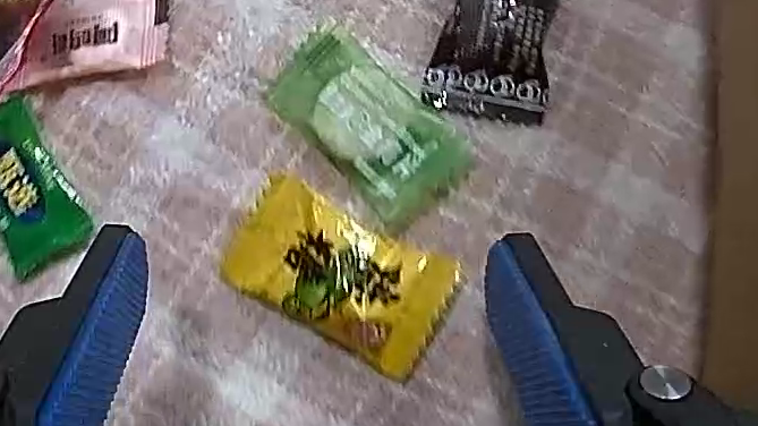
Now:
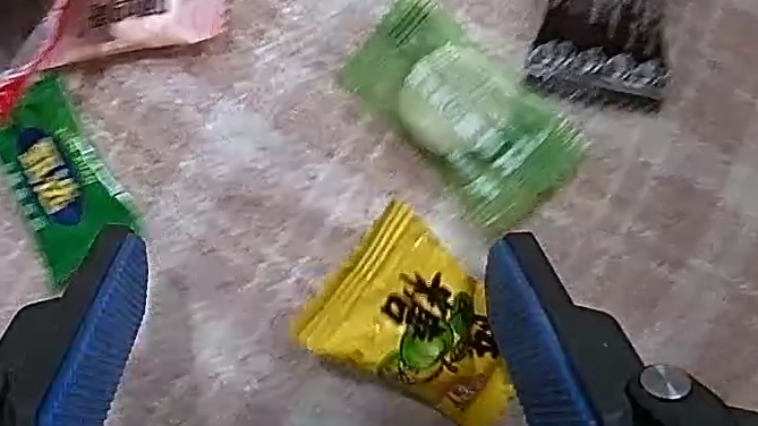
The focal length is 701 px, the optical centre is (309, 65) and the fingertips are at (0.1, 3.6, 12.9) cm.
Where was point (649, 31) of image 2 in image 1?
[530, 53]
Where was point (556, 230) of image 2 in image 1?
[452, 226]
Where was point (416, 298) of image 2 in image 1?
[307, 249]
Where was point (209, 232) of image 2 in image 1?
[152, 229]
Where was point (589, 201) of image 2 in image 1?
[479, 200]
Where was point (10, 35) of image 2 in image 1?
out of view
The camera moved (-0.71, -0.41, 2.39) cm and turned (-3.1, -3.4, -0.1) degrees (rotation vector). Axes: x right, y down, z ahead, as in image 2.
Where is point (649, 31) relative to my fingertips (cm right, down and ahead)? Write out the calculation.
In image 1: (530, 53)
Lens distortion: too large to triangulate
Depth by eye ≈ 12.1 cm
Right of the camera ≈ 6.4 cm
Down from the camera ≈ -0.7 cm
Offset = (right, down, depth) - fingertips = (6.4, -0.7, 12.1) - (0.1, 3.6, 12.9) = (6.3, -4.3, -0.8) cm
Between the fingers? no
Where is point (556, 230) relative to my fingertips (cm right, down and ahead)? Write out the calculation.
In image 1: (452, 226)
Lens distortion: too large to triangulate
Depth by eye ≈ 12.2 cm
Right of the camera ≈ 4.6 cm
Down from the camera ≈ 3.1 cm
Offset = (right, down, depth) - fingertips = (4.6, 3.1, 12.2) - (0.1, 3.6, 12.9) = (4.5, -0.5, -0.7) cm
Between the fingers? maybe
